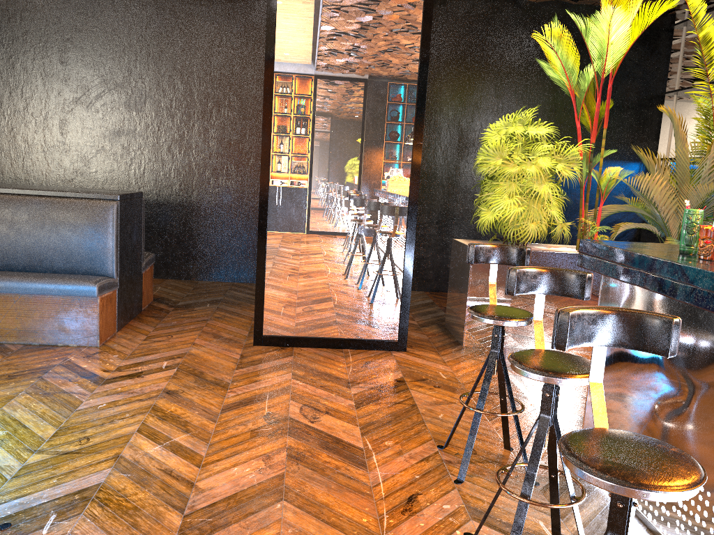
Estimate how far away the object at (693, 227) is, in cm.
271.5
